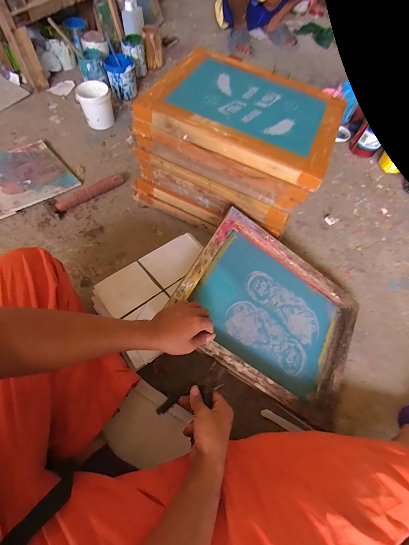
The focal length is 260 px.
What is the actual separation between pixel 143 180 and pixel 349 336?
0.724m

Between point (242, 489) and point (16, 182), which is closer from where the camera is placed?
point (242, 489)

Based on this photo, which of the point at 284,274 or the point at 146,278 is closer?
the point at 146,278

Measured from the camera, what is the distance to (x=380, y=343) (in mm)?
709

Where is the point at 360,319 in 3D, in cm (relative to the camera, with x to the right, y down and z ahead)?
(44.0, 13.4, 73.7)

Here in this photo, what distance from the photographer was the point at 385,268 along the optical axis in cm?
82.0

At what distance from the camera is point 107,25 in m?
1.151

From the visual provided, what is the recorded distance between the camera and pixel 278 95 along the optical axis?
68.6 centimetres

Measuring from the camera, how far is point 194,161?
651 millimetres

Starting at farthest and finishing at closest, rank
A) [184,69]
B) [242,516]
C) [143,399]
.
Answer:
[184,69] → [143,399] → [242,516]

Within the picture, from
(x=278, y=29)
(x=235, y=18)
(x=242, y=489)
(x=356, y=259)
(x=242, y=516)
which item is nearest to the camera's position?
(x=242, y=516)

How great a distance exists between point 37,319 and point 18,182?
0.731m

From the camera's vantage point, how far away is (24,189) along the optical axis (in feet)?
2.770

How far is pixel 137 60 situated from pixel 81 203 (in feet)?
2.398

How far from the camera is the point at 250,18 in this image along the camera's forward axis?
1227mm

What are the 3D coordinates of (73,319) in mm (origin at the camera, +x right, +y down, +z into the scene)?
(-187, 68, 376)

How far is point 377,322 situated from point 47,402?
817mm

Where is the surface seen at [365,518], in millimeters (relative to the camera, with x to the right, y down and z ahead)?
(252, 386, 406)

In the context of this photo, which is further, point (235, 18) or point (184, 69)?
point (235, 18)

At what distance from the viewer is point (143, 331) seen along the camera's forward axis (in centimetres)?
45.0

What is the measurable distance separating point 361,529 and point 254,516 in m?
0.172

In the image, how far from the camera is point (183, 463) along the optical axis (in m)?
0.453

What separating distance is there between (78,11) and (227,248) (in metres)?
1.220
